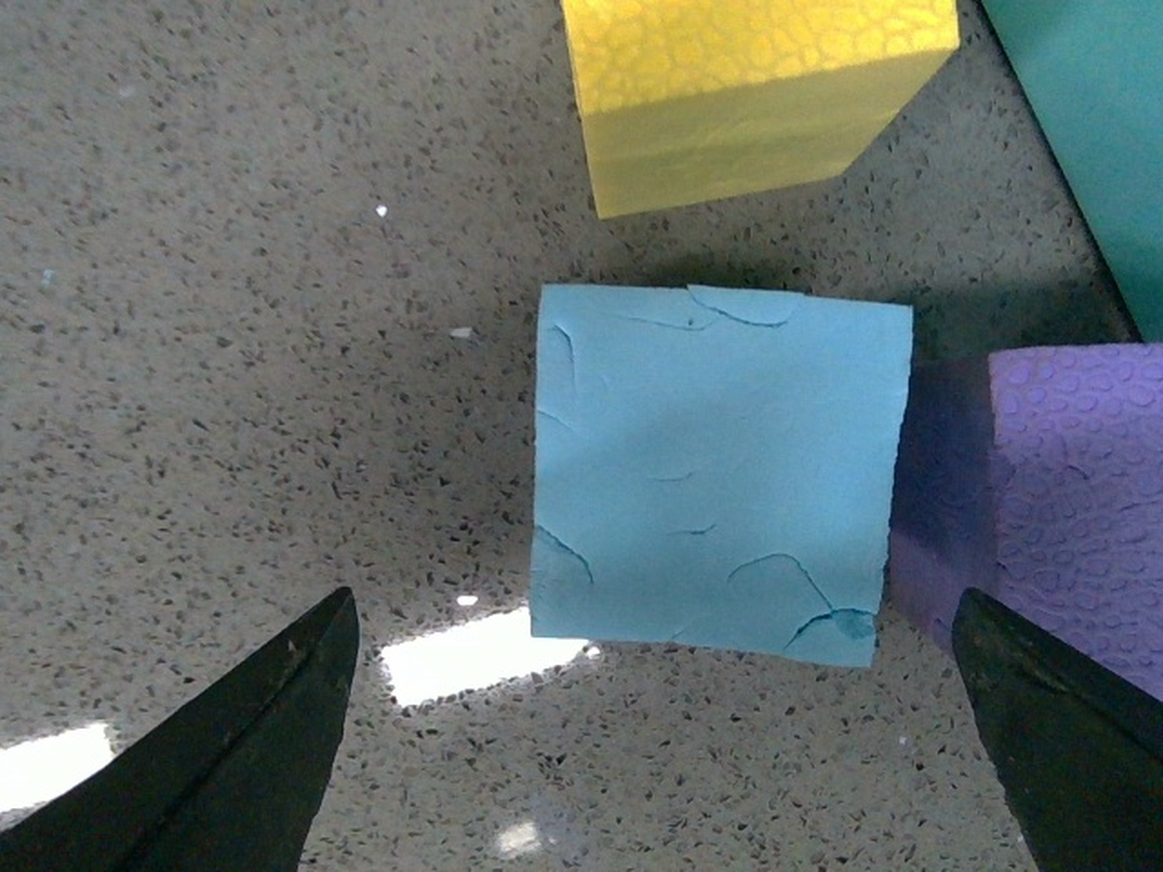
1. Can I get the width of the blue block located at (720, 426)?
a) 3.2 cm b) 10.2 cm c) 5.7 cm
c) 5.7 cm
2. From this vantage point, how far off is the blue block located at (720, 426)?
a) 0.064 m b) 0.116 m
b) 0.116 m
